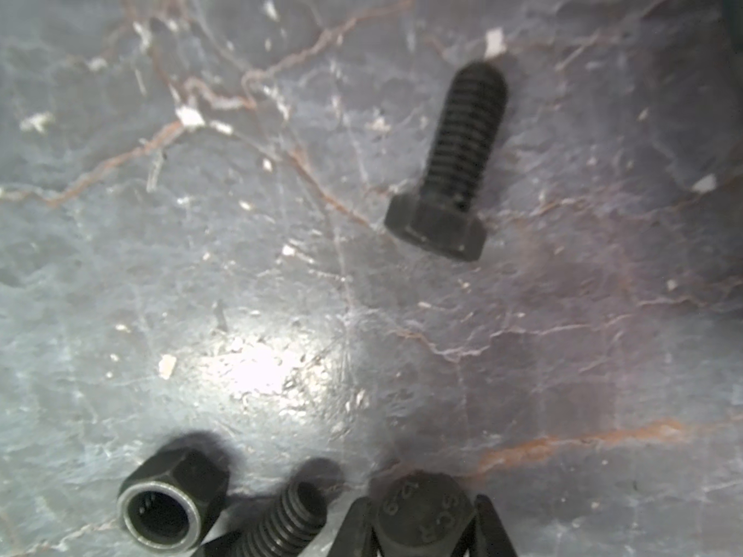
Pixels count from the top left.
[request] Is the width of the black nut seen at 172,495 greater than 2 in? Reply YES or NO.
[reply] NO.
[request] What displacement of the black screw seen at 274,540, in camera-frame left/right, up/down and forward/back, would make it coincide with the black nut seen at 172,495? Report lengths in inches. Use signs: + is right and down and forward.
[reply] [-0.9, -0.4, -0.1]
